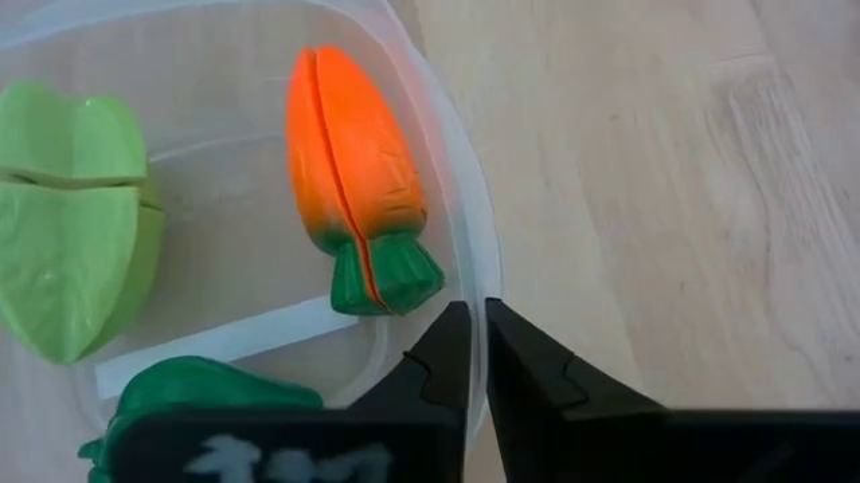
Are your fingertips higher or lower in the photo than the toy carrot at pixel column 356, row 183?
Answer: Lower
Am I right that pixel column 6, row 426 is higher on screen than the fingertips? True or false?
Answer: False
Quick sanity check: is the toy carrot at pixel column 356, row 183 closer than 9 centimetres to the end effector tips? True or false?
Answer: True
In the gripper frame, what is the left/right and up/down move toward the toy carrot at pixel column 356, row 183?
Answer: Left: 3.1 centimetres, up: 3.0 centimetres
